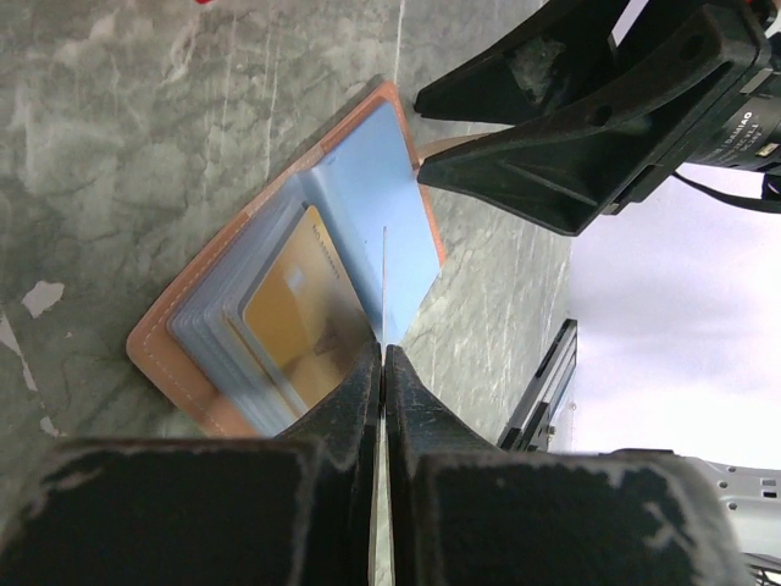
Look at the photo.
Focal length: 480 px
Laterally, the gold card lies away from the gripper tips by 1 inch to the left.
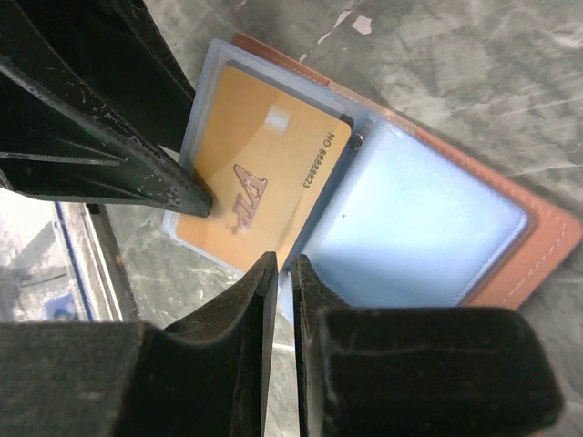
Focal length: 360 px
Laterally, the card holder located at 553,232 lies away from the gripper tips by 3 inches to the right.
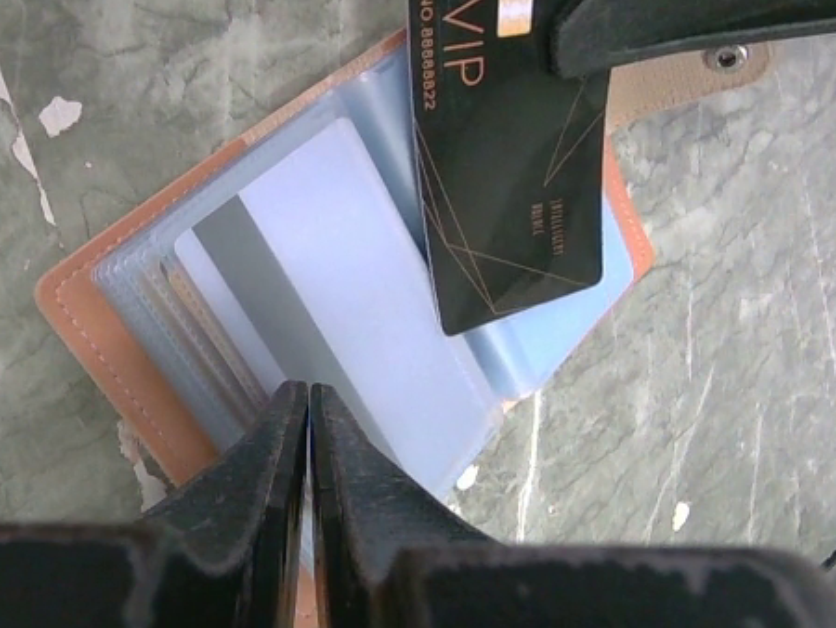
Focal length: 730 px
Laterally, the dark VIP card lies away from the gripper tips by 2 inches to the right.
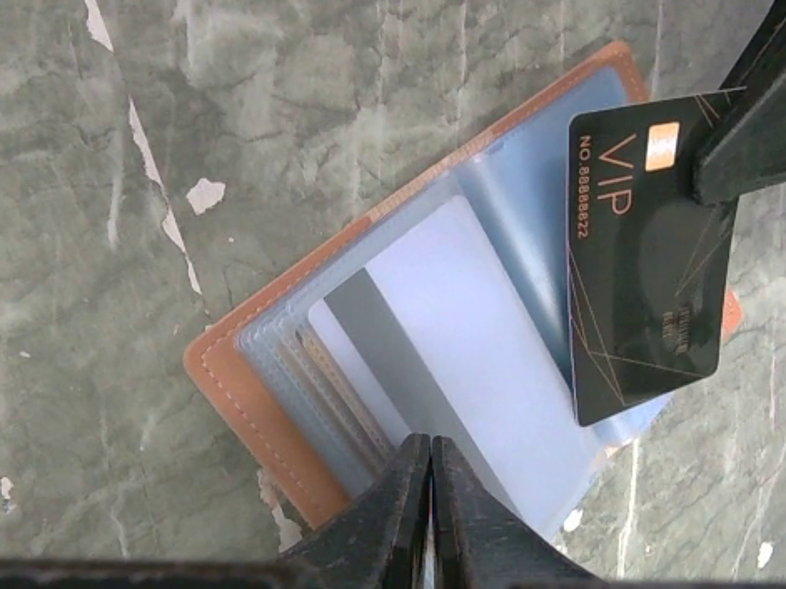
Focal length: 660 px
Laterally, the black VIP card lies away from the gripper tips by 2 inches to the right.
